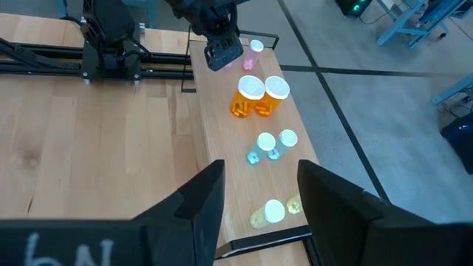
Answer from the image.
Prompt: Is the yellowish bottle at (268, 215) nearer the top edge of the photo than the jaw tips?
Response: no

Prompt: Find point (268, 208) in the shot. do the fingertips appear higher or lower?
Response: higher

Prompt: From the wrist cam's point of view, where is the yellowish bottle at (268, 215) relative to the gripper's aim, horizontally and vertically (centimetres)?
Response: right by 2.8 centimetres; down by 14.1 centimetres

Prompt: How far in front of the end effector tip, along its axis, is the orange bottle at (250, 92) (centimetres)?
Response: about 28.7 centimetres

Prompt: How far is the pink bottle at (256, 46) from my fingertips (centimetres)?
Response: about 39.9 centimetres

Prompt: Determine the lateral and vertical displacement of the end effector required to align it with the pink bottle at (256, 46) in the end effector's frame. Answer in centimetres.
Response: right by 2.9 centimetres; up by 4.6 centimetres

